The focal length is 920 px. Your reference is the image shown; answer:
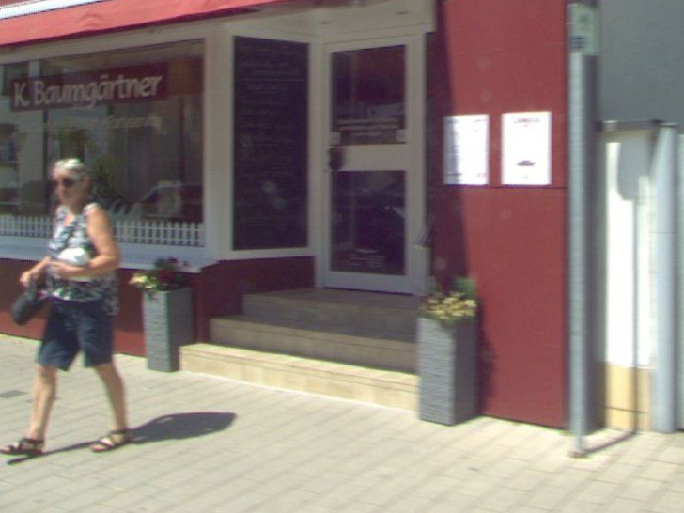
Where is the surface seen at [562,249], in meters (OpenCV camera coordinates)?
(1.30, -0.04, 5.35)

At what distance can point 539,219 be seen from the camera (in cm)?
541

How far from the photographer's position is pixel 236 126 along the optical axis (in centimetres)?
757

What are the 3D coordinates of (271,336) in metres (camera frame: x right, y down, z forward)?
(-0.52, 0.57, 7.09)

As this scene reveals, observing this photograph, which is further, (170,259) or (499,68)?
(170,259)

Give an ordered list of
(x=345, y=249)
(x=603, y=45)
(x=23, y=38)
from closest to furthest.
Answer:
1. (x=603, y=45)
2. (x=23, y=38)
3. (x=345, y=249)

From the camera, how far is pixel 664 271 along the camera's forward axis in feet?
17.1

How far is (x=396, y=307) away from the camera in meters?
6.93

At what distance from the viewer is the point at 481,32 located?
563 cm

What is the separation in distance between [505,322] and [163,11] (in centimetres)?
273

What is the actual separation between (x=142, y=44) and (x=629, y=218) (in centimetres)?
464

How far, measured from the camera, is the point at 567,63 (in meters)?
5.09

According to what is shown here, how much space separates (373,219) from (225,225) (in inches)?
87.5

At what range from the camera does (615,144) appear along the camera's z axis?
5298 millimetres

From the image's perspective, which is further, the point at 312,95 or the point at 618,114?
the point at 312,95

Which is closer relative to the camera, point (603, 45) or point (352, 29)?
point (603, 45)

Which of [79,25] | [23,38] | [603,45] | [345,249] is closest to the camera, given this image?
[603,45]

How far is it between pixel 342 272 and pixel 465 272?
2.76 metres

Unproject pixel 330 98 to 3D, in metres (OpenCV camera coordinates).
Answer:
(-0.09, -1.30, 7.82)

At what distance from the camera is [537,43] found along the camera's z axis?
522cm

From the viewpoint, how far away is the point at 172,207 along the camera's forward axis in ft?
26.6

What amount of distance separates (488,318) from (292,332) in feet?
5.73

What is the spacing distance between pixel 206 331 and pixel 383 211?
7.05 ft
